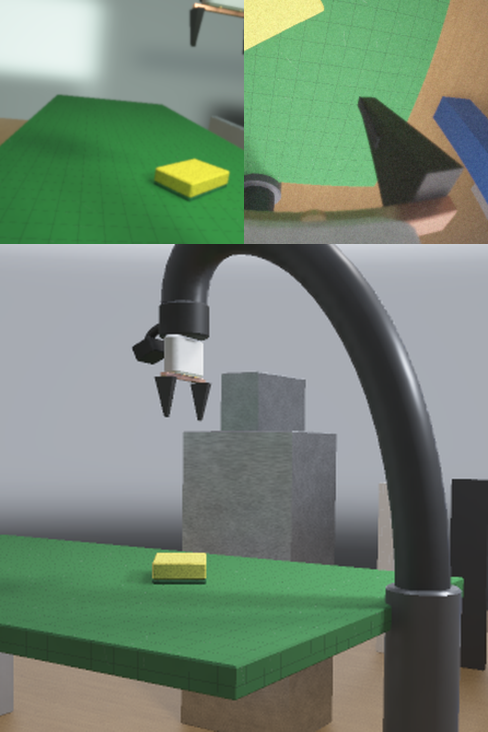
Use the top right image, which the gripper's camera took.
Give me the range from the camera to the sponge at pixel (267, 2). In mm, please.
240 millimeters

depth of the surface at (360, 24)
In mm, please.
315 millimeters

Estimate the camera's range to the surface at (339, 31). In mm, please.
312 millimeters

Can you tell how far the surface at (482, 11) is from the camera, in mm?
1330 millimeters

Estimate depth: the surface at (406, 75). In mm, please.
381 millimeters

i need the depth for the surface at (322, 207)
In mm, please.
2041 millimeters

